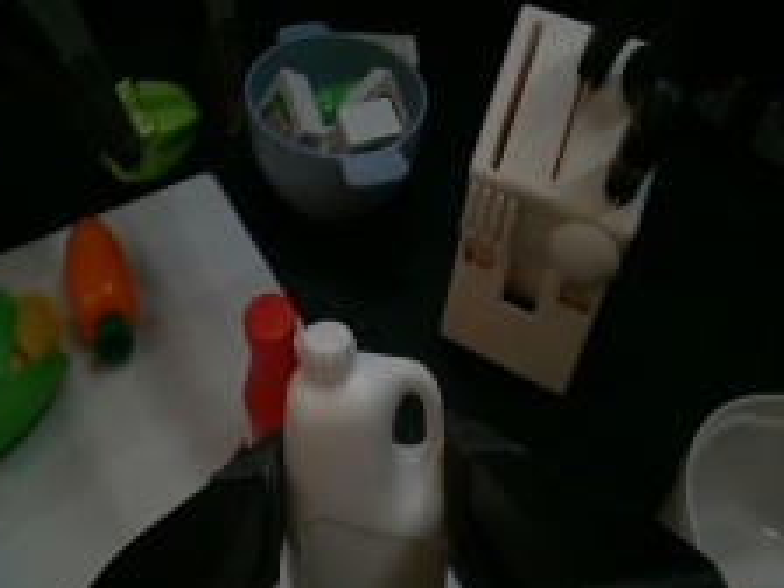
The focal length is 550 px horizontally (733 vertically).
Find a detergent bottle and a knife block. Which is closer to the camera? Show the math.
Detergent bottle: at (362, 495), depth ≈ 12.2 cm
Knife block: at (554, 152), depth ≈ 23.1 cm
Depths: 12.2 < 23.1
Answer: detergent bottle
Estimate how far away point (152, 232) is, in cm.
36.0
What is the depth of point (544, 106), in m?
0.237
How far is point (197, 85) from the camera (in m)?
0.468
